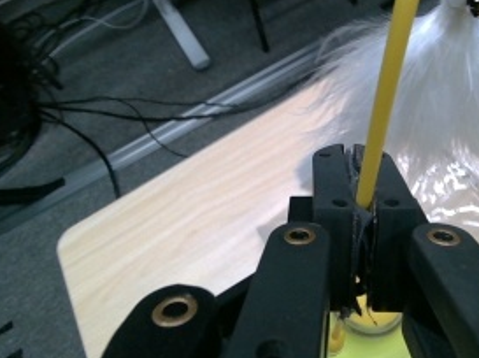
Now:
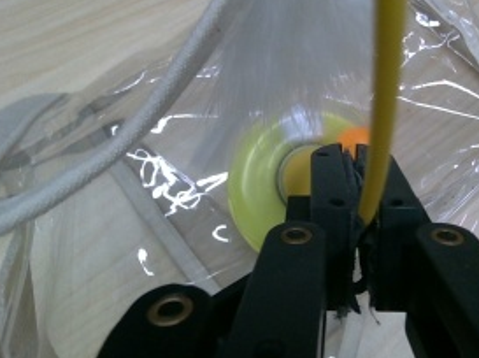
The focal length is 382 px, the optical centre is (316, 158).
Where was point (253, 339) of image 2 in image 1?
on the gripper
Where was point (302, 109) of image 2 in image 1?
hidden
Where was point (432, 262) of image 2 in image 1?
on the gripper
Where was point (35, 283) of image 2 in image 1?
hidden
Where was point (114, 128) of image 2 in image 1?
hidden
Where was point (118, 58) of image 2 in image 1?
[282, 205]
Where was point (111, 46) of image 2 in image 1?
[278, 198]
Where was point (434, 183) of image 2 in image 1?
hidden
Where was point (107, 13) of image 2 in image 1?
[275, 180]
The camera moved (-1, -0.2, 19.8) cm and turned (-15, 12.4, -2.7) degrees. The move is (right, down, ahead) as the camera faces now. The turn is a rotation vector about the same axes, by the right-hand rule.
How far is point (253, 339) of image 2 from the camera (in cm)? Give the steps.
In image 1: it moves with the camera, so can't triangulate
Depth by eye ≈ 5.0 cm
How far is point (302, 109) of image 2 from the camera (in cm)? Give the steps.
In image 1: hidden, so can't triangulate
Depth by eye ≈ 26.0 cm
